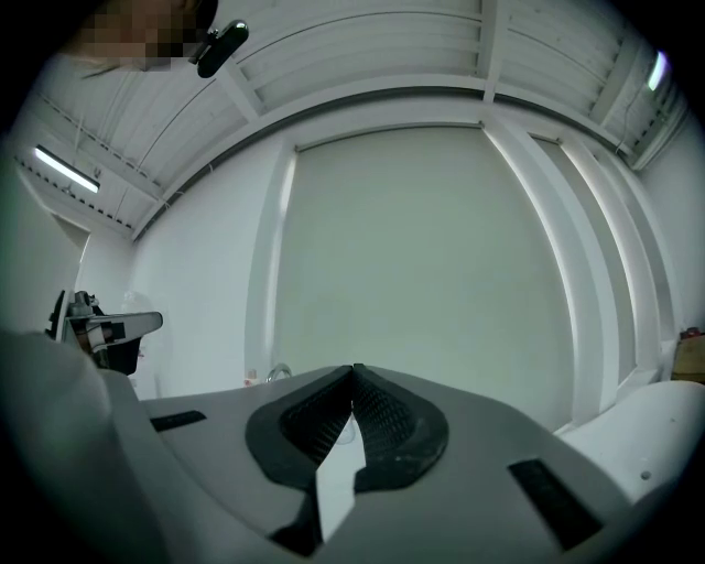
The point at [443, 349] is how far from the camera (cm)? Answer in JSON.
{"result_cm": 56.3}
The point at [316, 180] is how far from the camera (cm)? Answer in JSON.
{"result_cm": 95.6}
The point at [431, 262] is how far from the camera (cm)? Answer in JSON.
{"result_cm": 66.1}
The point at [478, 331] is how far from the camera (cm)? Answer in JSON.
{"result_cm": 54.6}
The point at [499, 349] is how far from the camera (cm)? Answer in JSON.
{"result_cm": 50.5}
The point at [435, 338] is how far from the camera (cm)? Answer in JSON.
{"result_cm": 58.0}
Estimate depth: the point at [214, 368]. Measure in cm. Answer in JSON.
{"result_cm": 59.5}
